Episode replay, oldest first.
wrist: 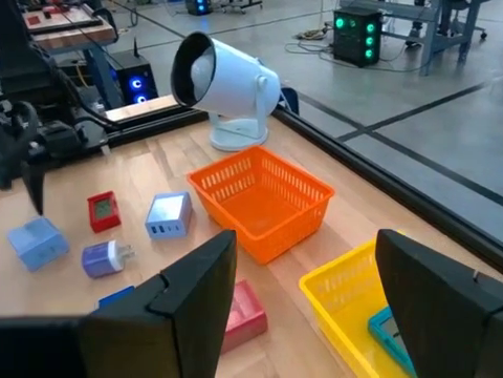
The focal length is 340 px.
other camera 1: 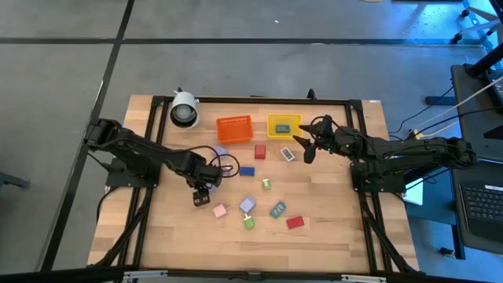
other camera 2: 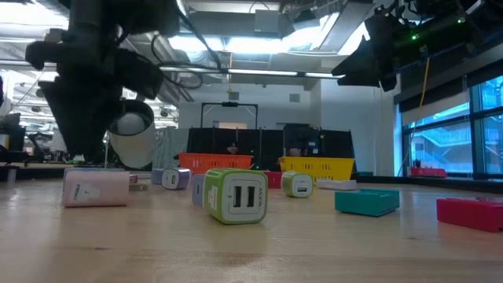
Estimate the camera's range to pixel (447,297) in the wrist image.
Along the camera's viewing axis, pixel (447,297) in the wrist image is 6.6 centimeters out.
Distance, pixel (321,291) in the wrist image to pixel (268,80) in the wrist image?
Pixel (268,80) in the wrist image lies at a distance from pixel (321,291) in the wrist image of about 36.0 centimeters.
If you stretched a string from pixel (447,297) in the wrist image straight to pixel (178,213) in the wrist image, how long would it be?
The vector from pixel (447,297) in the wrist image to pixel (178,213) in the wrist image has a length of 37.4 centimeters.
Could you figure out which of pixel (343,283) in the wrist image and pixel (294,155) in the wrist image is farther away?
Between pixel (343,283) in the wrist image and pixel (294,155) in the wrist image, the more distant from the lens is pixel (294,155) in the wrist image.
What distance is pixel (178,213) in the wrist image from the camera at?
Pixel (178,213) in the wrist image lies at roughly 41.8 centimeters from the camera.
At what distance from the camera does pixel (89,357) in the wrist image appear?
The image puts pixel (89,357) in the wrist image at a depth of 3.9 centimeters.
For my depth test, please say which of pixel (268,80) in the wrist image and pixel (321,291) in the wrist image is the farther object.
Between pixel (268,80) in the wrist image and pixel (321,291) in the wrist image, the object deeper in the scene is pixel (268,80) in the wrist image.
